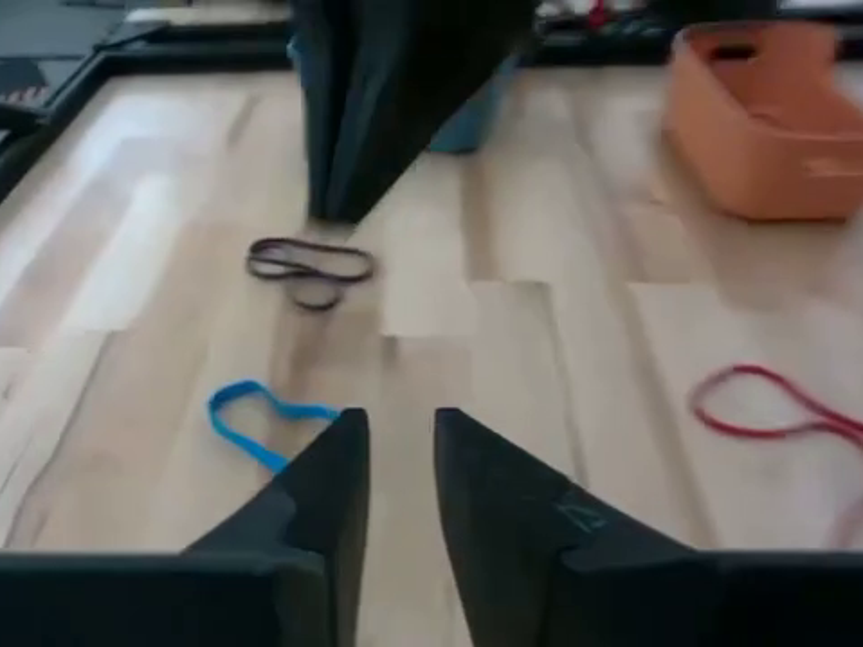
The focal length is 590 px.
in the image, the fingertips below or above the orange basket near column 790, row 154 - Below
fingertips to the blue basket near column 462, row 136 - 33.4 cm
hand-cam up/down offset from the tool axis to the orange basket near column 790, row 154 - Up by 3.9 cm
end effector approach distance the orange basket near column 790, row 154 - 22.2 cm
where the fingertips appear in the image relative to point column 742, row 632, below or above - Above
